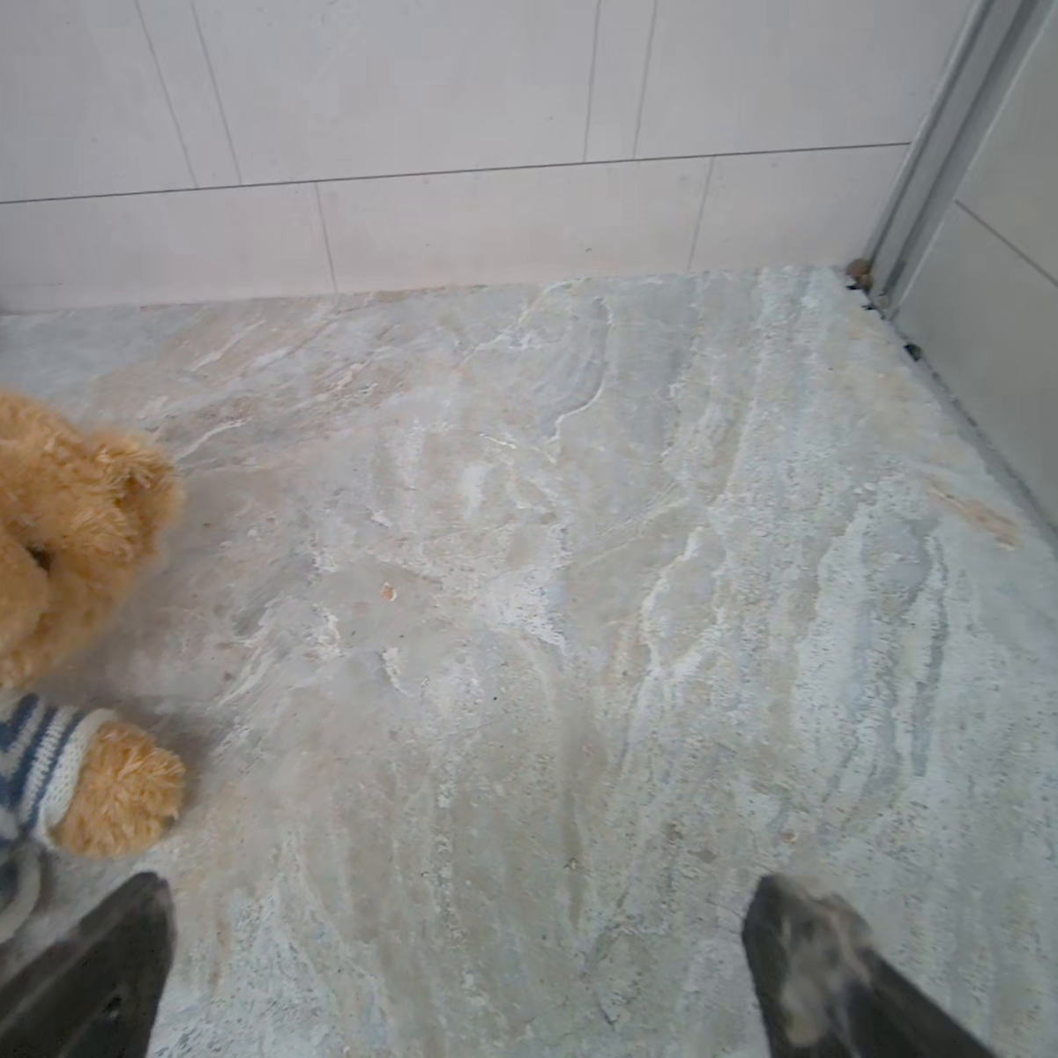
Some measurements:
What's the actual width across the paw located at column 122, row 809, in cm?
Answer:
around 3.8 cm
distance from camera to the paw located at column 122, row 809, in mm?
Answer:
around 228 mm
